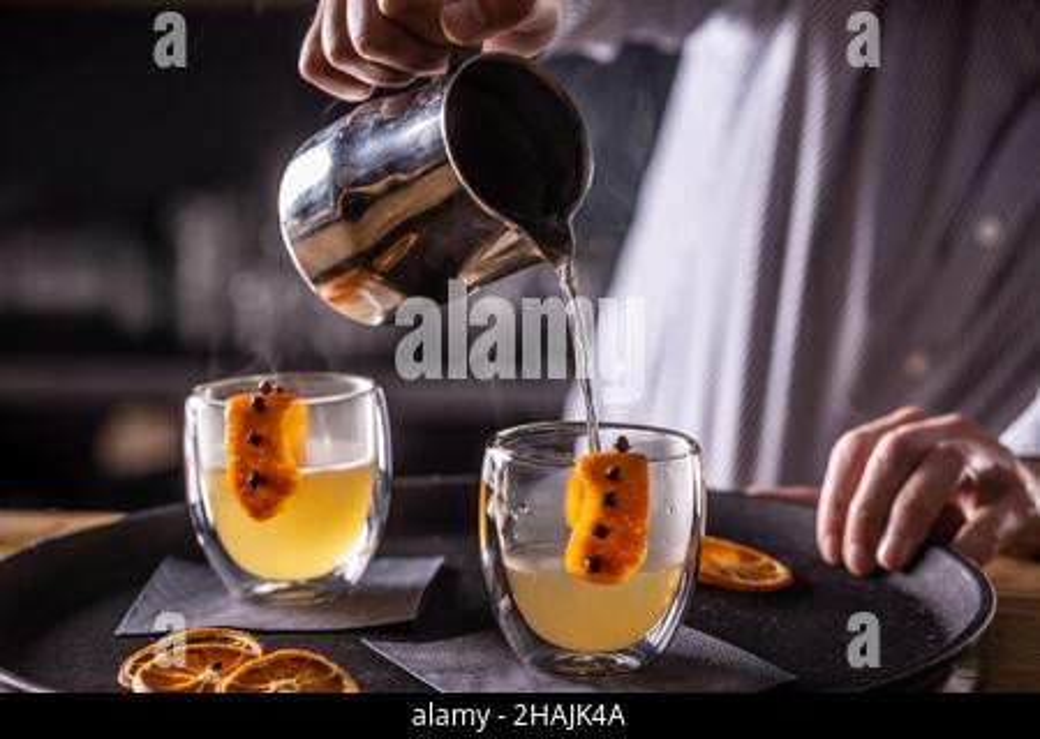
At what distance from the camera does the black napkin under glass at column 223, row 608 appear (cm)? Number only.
87.0
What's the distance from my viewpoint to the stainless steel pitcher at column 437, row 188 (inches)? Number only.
31.4
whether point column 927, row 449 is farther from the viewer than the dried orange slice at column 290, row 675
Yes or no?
yes
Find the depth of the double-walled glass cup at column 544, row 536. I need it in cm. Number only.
78.8
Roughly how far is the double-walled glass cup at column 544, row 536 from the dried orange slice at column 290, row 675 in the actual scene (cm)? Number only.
11.0
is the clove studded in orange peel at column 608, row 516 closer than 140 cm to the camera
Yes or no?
yes
